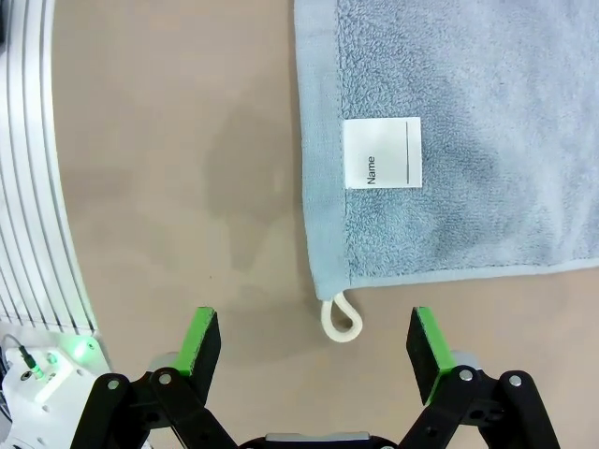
1. What's the distance from my viewpoint to the white label at x=383, y=152? I need it in mm.
147
2. Can you measure the white label at x=383, y=152 to pixel x=56, y=192? I need it in mm.
335
3. Of pixel x=227, y=98 and pixel x=56, y=192, which has the smaller depth?
pixel x=227, y=98
4. From the camera, how far is pixel x=55, y=44? I need it in mm.
124
5. In terms of distance to the camera, which is greater: pixel x=98, y=98 or pixel x=171, y=374?
pixel x=98, y=98
6. What's the straight distance from pixel x=535, y=190 over to pixel x=227, y=98? I need it in mm.
162
